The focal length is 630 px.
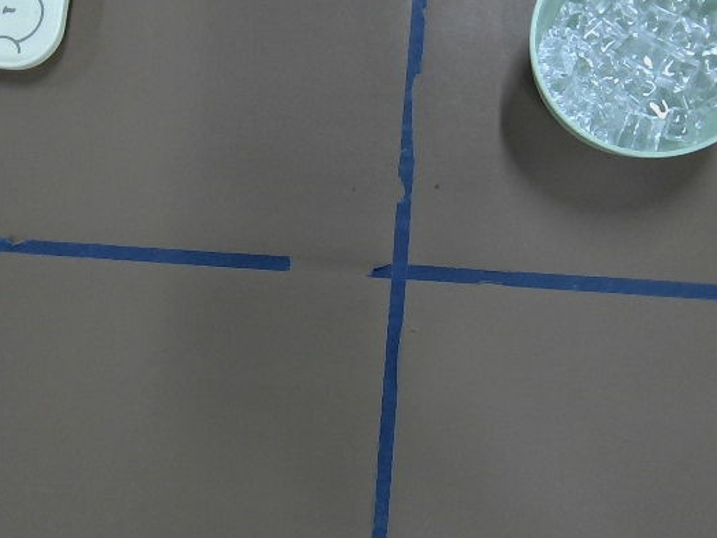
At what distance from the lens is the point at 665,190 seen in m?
0.400

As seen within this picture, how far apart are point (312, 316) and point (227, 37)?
0.199 meters

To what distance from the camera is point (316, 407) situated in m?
0.415

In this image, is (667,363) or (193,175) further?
(193,175)

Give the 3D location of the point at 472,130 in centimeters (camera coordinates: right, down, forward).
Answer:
(7.5, -9.1, 41.2)

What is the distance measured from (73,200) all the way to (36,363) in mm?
113

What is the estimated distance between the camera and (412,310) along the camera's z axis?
16.20 inches

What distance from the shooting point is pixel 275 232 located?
0.422m

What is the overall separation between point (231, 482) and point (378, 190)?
0.213m

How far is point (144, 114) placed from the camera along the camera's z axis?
0.433 m

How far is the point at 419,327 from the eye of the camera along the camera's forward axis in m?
0.411

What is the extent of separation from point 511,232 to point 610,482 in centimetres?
16.8

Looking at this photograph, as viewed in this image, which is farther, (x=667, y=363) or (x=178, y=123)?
(x=178, y=123)

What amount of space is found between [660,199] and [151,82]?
34.7 centimetres

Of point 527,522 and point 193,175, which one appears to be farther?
point 193,175

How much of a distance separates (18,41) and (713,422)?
52.6 cm

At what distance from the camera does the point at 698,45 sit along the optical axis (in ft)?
1.208

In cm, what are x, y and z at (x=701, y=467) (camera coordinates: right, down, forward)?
(21.2, 12.3, 39.2)

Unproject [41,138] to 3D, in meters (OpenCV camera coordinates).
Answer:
(-0.219, -0.090, 0.439)

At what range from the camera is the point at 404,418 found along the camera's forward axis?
0.410 m

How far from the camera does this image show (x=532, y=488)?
0.401m
